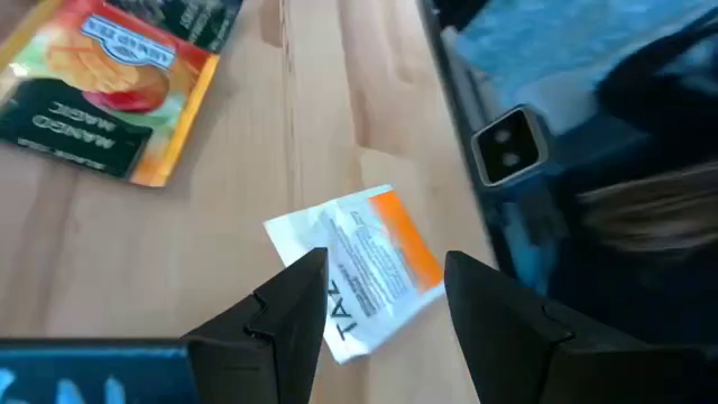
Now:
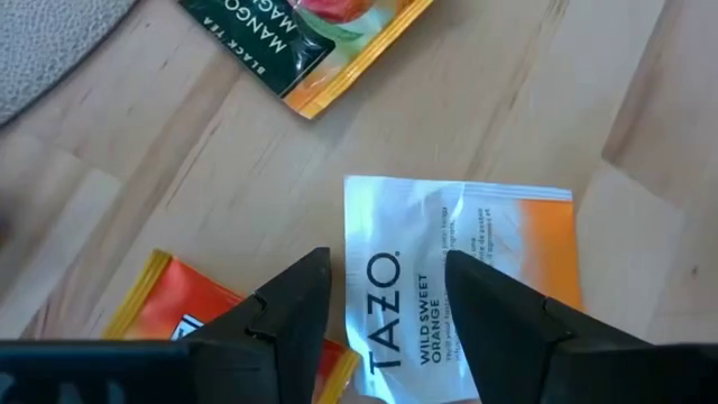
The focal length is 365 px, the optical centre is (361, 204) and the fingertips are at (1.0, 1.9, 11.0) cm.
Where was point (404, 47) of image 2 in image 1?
[205, 117]
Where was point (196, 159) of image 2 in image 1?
[73, 254]
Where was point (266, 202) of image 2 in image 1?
[155, 261]
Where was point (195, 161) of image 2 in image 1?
[72, 255]
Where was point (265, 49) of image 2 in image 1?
[94, 149]
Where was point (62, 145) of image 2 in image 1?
out of view
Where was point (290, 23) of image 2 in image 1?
[106, 123]
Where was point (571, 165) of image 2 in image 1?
[343, 158]
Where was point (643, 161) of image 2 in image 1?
[379, 139]
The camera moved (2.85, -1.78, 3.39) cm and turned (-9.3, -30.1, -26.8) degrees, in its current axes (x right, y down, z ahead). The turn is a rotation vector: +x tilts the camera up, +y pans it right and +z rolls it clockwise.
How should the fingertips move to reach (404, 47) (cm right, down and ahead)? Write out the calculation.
Same point in image 1: (205, 117)
Lens distortion: small
With the camera's turn undone = (205, 117) rotated by (9.3, 30.1, 26.8) degrees = (466, 40)
Disparity in x = 466 - 404 = 62 px
Pixels from centre = 466 - 361 = 105 px
Depth = (focal length × move right - pixels from centre × move ahead) / disparity = (365 × 2.85 - 105 × 3.39) / 62 = (1040.25 - 355.95) / 62 = 684.3 / 62 = 11.0 cm
Right of the camera = (x - centre x) × depth / focal length = (404 - 361) × 11.0 / 365 = 1.3 cm
Down from the camera = (y - centre y) × depth / focal length = (47 - 204) × 11.0 / 365 = -4.7 cm
Offset = (right, down, depth) - fingertips = (1.3, -4.7, 11.0) - (1.0, 1.9, 11.0) = (0.3, -6.6, 0.0) cm
Would closing now pinch that exact spot? no
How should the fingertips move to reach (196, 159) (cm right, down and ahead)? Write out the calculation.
Same point in image 1: (73, 254)
Lens distortion: small
With the camera's turn undone = (73, 254) rotated by (9.3, 30.1, 26.8) degrees = (320, 122)
Disparity in x = 320 - 196 = 124 px
Pixels from centre = 320 - 361 = -41 px
Depth = (focal length × move right - pixels from centre × move ahead) / disparity = (365 × 2.85 - (-41) × 3.39) / 124 = (1040.25 - (-138.99)) / 124 = 1179.24 / 124 = 9.5 cm
Right of the camera = (x - centre x) × depth / focal length = (196 - 361) × 9.5 / 365 = -4.3 cm
Down from the camera = (y - centre y) × depth / focal length = (159 - 204) × 9.5 / 365 = -1.2 cm
Offset = (right, down, depth) - fingertips = (-4.3, -1.2, 9.5) - (1.0, 1.9, 11.0) = (-5.3, -3.1, -1.5) cm
Would closing now pinch that exact spot? no
